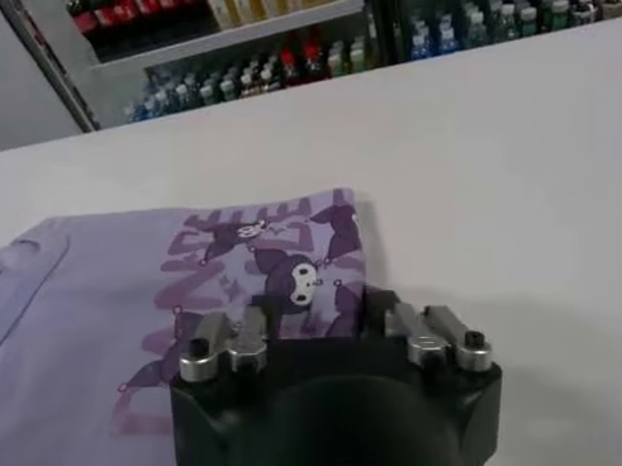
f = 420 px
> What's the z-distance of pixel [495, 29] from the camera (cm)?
113.8 cm.
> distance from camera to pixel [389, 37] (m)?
1.118 m.
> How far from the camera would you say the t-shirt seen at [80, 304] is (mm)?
288 mm.
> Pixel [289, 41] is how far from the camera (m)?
1.435 m.
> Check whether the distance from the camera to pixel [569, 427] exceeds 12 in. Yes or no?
No.
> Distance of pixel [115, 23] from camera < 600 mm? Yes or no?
No.
